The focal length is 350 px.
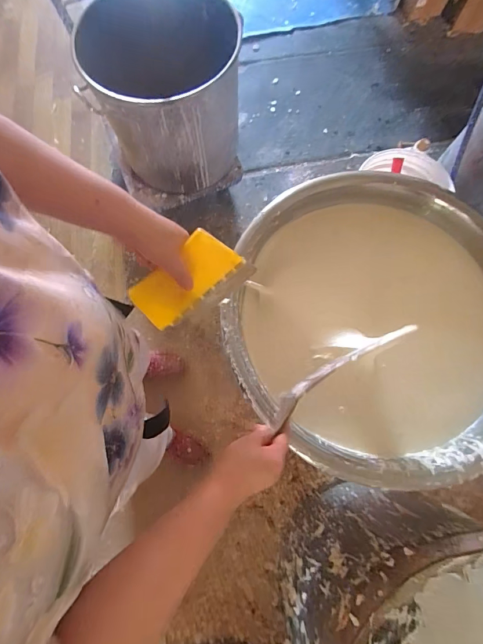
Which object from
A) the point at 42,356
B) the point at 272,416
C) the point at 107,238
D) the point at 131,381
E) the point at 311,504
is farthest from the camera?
the point at 107,238

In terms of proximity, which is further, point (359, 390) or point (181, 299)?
point (359, 390)

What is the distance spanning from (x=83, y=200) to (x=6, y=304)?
0.665 ft

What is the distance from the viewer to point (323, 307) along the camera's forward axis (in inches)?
27.54

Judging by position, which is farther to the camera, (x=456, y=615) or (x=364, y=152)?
(x=364, y=152)

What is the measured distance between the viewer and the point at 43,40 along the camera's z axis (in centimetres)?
164.2

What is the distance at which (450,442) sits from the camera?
0.64m

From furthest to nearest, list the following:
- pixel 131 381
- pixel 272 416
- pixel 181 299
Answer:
pixel 272 416
pixel 181 299
pixel 131 381

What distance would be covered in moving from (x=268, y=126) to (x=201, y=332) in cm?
96.2

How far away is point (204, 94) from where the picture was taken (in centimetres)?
88.6

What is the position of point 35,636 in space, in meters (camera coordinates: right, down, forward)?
(-0.131, 0.198, 0.241)

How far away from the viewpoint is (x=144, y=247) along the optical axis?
0.42 metres

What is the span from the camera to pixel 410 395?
0.66 meters

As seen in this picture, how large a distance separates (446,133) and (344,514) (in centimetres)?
146.2

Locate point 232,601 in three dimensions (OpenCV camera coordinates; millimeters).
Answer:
(-28, 819, 1116)

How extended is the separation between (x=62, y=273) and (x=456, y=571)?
646 millimetres

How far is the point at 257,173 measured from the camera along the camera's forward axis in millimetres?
1466

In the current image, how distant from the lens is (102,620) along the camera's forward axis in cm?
34.9

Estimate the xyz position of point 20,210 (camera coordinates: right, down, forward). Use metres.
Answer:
(-0.175, -0.090, 0.271)

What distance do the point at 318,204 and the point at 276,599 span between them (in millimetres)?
1109

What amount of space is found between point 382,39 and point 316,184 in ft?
4.28

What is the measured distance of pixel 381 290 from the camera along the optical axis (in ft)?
2.27

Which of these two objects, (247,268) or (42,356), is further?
(247,268)
